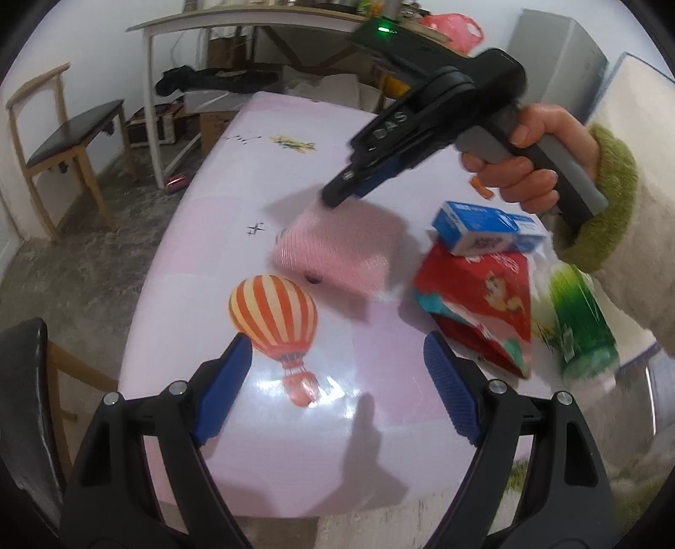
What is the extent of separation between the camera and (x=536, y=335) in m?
0.21

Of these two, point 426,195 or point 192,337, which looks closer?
point 192,337

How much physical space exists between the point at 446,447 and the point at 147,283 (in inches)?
9.75

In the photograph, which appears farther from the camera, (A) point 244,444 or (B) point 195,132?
(B) point 195,132

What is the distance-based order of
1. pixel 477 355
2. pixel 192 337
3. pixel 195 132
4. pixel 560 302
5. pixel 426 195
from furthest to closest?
pixel 195 132 > pixel 426 195 > pixel 560 302 > pixel 477 355 > pixel 192 337

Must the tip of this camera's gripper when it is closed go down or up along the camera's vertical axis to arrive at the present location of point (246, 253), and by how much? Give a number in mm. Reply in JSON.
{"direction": "up", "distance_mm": 48}

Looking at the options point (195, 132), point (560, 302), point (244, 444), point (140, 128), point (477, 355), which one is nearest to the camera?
point (244, 444)

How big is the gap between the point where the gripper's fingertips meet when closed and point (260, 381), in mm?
57

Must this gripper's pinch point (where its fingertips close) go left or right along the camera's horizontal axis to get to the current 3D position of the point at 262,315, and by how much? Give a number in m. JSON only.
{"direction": "left", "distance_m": 0.052}

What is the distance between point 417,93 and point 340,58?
164.8 centimetres

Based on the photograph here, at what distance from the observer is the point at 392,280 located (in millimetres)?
217

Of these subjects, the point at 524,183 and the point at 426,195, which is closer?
the point at 524,183

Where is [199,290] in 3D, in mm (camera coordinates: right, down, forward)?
(-100, 15, 166)

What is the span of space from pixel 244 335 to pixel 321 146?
1.046ft

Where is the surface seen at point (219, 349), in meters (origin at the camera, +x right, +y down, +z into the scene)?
(-0.075, 0.050, 0.145)

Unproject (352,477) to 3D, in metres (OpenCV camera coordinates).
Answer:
(0.008, 0.120, 0.114)

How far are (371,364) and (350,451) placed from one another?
0.06 metres

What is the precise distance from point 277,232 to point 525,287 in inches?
10.98

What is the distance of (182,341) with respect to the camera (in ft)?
0.46

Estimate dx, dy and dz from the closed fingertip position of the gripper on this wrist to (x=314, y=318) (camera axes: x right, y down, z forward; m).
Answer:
(-0.017, -0.001, 0.047)

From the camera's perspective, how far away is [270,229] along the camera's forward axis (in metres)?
0.22

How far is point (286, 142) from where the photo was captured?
33.5 cm

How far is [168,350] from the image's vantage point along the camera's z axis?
0.437ft

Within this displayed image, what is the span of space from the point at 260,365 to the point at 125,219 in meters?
1.03

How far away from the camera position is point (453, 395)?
7.9 centimetres

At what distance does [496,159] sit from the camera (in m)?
0.14

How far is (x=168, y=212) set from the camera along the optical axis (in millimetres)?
815
